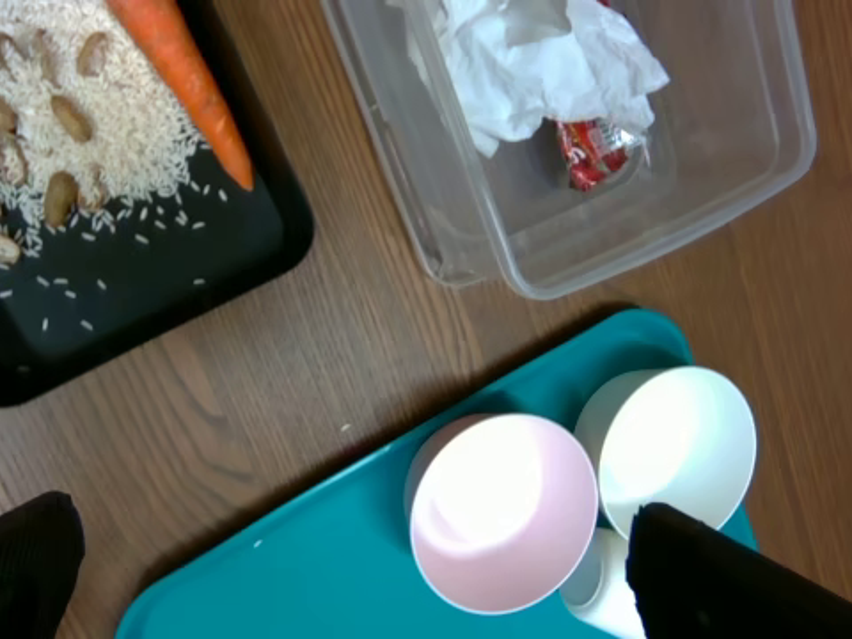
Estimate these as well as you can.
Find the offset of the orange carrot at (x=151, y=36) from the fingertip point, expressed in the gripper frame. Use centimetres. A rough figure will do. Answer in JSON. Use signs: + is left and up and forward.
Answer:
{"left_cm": 10, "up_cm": 7, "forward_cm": 24}
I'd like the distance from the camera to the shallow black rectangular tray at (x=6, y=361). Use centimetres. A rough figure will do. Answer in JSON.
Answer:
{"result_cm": 30}
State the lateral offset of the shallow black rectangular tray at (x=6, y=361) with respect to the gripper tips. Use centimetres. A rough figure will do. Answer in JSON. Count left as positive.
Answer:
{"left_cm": 18}
